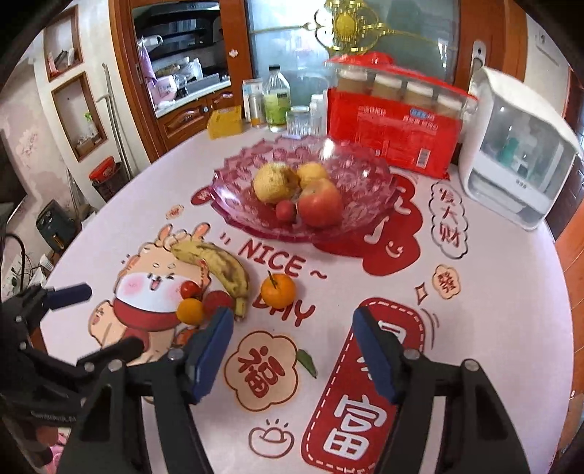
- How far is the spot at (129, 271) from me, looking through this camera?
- 28.9 cm
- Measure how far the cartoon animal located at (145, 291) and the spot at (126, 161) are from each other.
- 139.8 cm
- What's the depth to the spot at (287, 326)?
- 23.4 cm
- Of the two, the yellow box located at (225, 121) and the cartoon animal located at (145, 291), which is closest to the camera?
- the cartoon animal
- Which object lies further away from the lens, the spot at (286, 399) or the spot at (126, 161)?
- the spot at (126, 161)
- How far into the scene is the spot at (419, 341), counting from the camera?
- 20.9 cm
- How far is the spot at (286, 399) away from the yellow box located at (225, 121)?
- 64.6 cm
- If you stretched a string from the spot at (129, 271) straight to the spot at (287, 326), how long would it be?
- 26.9 cm
